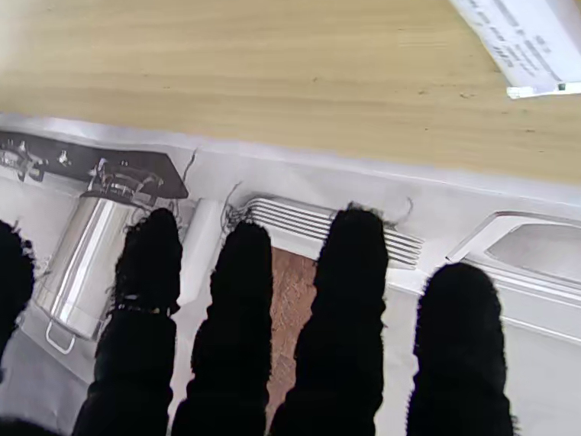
which one is more distant the surface at (539,319) or the surface at (292,228)
Answer:
the surface at (292,228)
At what distance from the camera does the surface at (578,168) appear?
Answer:
approx. 43.3 cm
Compute the depth difference, the surface at (30,189) minus the surface at (306,431).
Answer:
approx. 73.5 cm
Estimate the distance from the camera to the surface at (4,208).
Answer:
approx. 85.4 cm
Depth to the surface at (229,176), please.
Answer:
approx. 63.9 cm
What is the Euclidean distance between the surface at (292,228) and the surface at (539,319)?
Answer:
approx. 27.8 cm
Report the point-to-point distance between the surface at (306,431) and the surface at (229,176).
Answer:
approx. 56.0 cm
